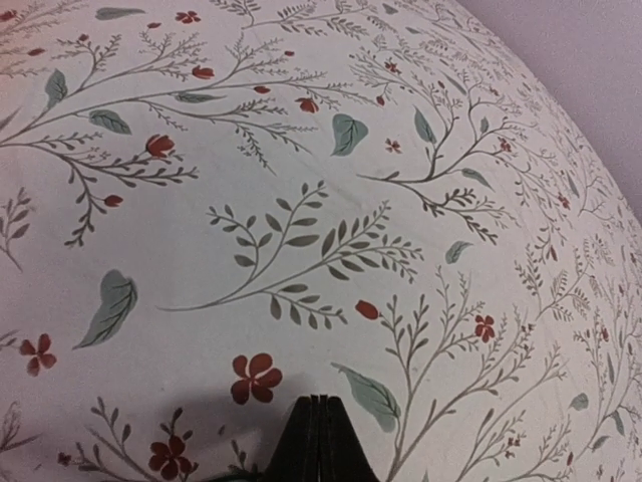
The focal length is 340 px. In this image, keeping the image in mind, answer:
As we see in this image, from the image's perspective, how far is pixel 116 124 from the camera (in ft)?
0.391

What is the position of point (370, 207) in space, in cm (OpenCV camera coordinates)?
(2.3, -1.3, 14.7)

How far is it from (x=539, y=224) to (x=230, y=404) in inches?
8.54

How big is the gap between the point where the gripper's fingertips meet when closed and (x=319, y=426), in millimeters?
7

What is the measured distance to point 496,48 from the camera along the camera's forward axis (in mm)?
390

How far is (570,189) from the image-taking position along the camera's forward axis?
0.257 meters

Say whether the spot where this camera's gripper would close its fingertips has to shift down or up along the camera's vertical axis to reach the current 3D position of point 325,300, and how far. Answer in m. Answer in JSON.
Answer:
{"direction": "up", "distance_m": 0.029}

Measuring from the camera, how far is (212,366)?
0.094m

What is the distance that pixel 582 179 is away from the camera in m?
0.289

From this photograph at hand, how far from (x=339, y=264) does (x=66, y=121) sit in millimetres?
128

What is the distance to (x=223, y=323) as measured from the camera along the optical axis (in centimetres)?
10.2

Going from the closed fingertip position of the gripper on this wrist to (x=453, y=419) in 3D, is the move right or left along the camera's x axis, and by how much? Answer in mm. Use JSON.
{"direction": "right", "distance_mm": 53}

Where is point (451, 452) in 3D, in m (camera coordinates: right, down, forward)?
(0.051, 0.083, 0.106)

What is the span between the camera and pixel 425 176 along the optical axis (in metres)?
0.173

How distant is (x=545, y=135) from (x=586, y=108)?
0.230 metres

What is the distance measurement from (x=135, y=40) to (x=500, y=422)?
0.258 metres

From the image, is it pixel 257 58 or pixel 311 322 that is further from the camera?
pixel 257 58

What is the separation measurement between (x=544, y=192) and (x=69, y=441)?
309 mm

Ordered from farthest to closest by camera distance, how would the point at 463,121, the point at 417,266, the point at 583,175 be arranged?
the point at 583,175
the point at 463,121
the point at 417,266

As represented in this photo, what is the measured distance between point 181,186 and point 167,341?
2.21 inches

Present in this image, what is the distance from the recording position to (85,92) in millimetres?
120

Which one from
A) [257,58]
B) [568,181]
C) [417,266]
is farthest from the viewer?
[568,181]

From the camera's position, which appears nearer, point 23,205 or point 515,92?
point 23,205

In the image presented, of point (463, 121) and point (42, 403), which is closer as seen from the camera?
point (42, 403)

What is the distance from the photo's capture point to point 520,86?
0.339 metres

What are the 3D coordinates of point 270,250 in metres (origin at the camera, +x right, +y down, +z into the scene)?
(-0.017, 0.005, 0.120)

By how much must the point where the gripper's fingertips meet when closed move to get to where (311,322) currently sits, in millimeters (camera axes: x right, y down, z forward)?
(-3, -23, 19)
